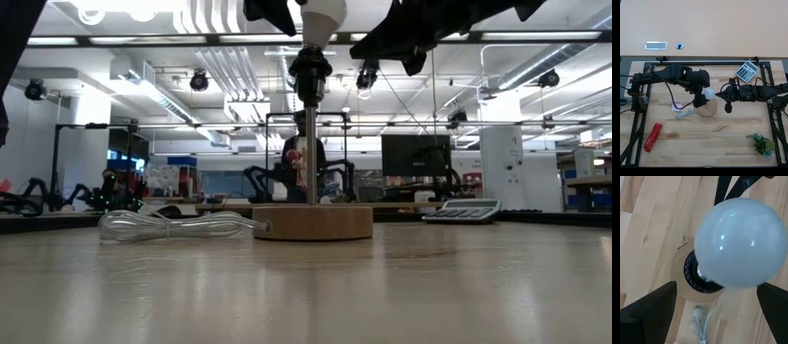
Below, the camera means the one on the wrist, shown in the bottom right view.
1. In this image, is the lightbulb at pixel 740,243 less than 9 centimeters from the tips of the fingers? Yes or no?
Yes
